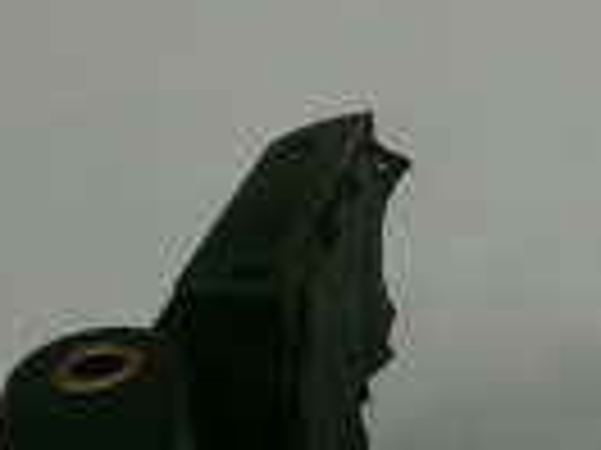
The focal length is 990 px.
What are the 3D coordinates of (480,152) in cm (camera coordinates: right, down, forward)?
(3.7, -1.5, 19.7)

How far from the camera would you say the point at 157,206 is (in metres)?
0.197

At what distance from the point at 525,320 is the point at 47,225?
0.296 ft

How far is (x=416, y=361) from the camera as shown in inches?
6.69

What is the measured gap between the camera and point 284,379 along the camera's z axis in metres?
0.074

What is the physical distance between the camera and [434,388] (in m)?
0.166

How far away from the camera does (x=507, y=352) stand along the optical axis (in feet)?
0.555

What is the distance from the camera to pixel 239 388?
75 millimetres

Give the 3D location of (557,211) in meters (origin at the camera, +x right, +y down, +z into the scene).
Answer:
(0.050, -0.003, 0.186)

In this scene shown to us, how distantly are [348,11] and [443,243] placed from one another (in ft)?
0.226

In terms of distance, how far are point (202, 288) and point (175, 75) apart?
0.495 ft

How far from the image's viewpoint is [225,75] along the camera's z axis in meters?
0.217

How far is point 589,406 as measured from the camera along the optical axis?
0.161 m

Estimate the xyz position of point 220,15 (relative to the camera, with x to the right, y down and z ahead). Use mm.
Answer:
(-17, -48, 229)

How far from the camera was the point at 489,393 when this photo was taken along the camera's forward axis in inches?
6.49
